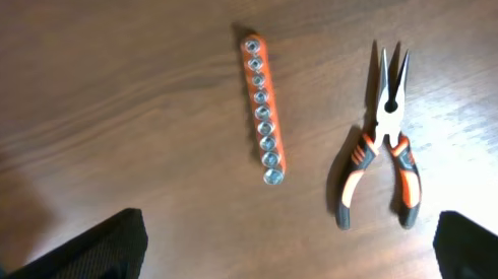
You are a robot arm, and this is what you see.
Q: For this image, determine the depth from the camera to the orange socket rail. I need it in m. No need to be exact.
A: approximately 0.25 m
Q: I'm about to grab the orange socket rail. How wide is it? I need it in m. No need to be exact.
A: approximately 0.02 m
